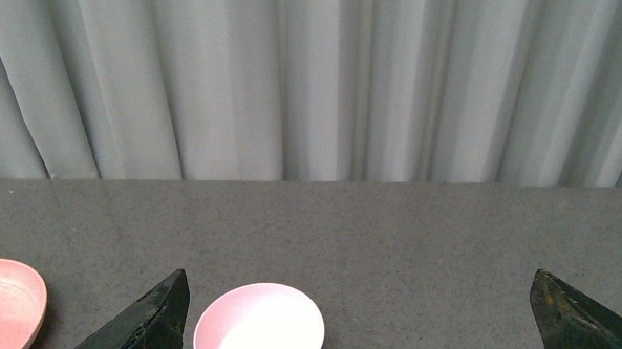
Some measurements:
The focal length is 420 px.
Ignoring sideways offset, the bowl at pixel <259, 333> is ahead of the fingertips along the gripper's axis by 231 mm.
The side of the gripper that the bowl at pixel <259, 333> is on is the left.
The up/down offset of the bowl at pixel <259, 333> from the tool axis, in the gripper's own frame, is 290 mm down.
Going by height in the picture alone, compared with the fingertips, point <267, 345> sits lower.
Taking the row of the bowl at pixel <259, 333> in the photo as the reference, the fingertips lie above it.
